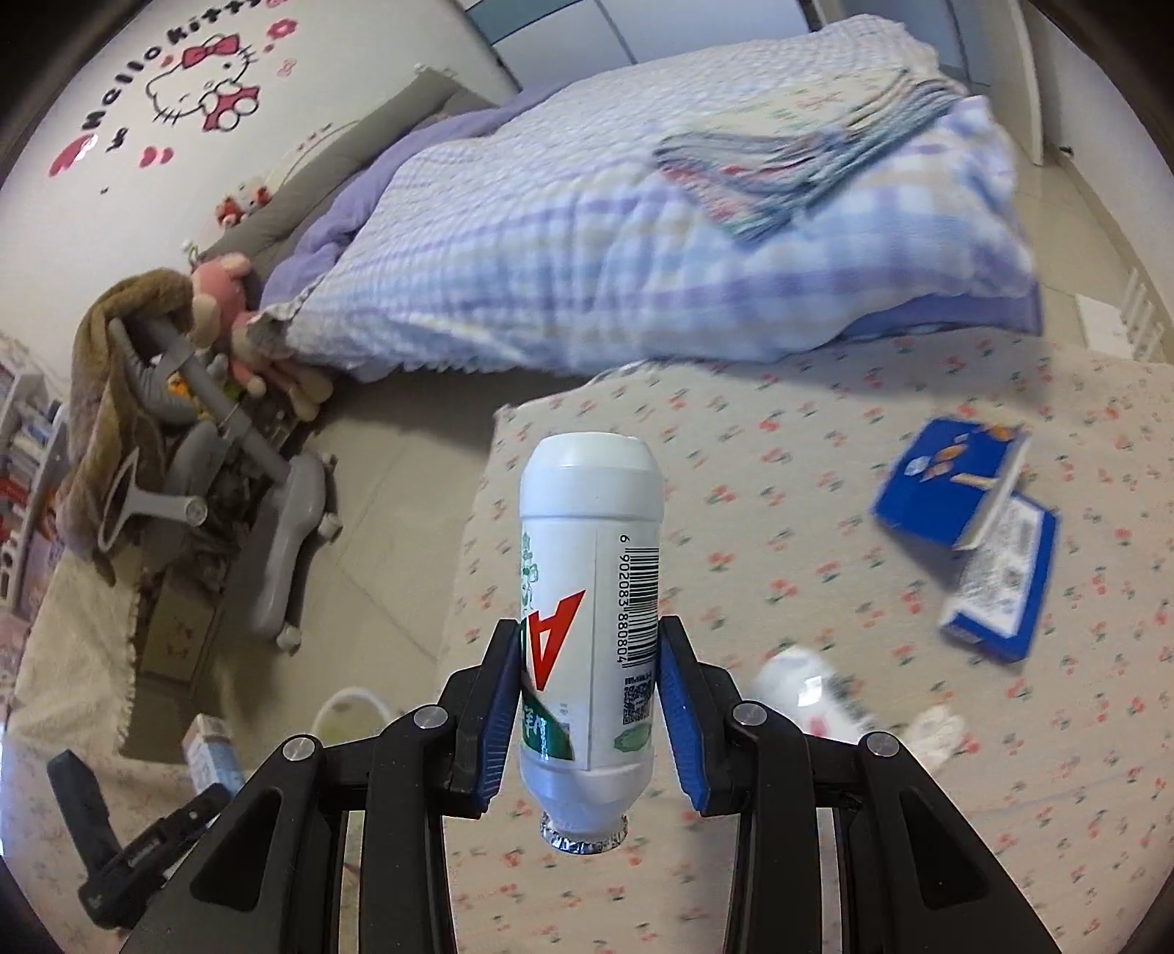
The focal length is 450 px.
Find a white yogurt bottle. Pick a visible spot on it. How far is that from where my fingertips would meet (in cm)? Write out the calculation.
Where the fingertips would meet: at (594, 640), depth: about 12.9 cm
White yogurt bottle: at (593, 492), depth: about 9.9 cm
Forward = object depth - fingertip depth = 9.9 - 12.9 = -3.0 cm
Right of the fingertips: about -0.1 cm
Down from the fingertips: about -4.2 cm
Straight-line distance = sqrt(forward^2 + right^2 + down^2) = sqrt((-3.0)^2 + (-0.1)^2 + (-4.2)^2) = 5.2 cm
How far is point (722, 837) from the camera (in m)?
0.194
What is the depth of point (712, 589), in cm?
26.6
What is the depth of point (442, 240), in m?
0.533
